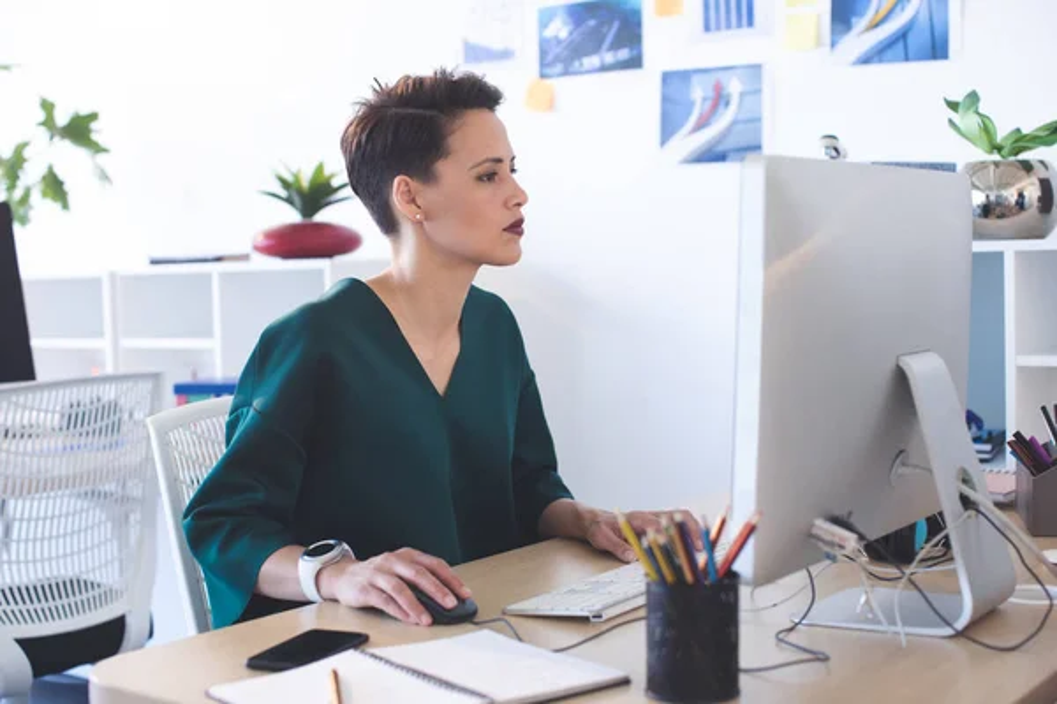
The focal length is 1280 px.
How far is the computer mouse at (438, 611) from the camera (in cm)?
118.6
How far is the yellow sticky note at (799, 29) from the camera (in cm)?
261.1
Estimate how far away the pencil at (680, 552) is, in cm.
95.4
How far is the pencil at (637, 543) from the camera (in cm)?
95.8
